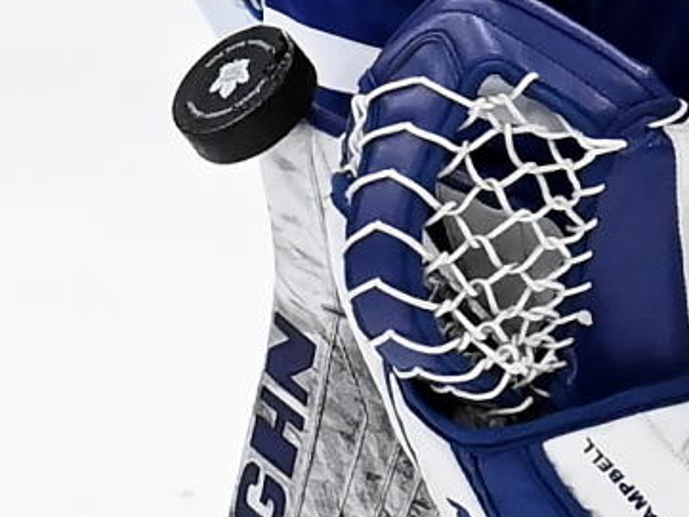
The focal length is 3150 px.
Query: Find out if the hockey puck seen at 245,94 is farther than 6 feet from the camera
(Y/N)
Result: N.
Query: What distance separates the spot at 598,229 from the camera (feet)?
Result: Somewhere near 4.9 feet.
Query: Between the spot at 430,382 and the spot at 44,378, how much farther out is the latter (feet)?
Result: 2.0 feet, approximately.
Query: What's the depth to the spot at 394,224 (feet)?
Result: I'd estimate 4.9 feet.
Query: how far between the spot at 394,224 and the hockey puck seen at 245,94
Answer in feet.
Result: Best guess: 0.4 feet.
Query: How far from the spot at 430,382 is the spot at 44,378 (feet)?
Result: About 2.3 feet.
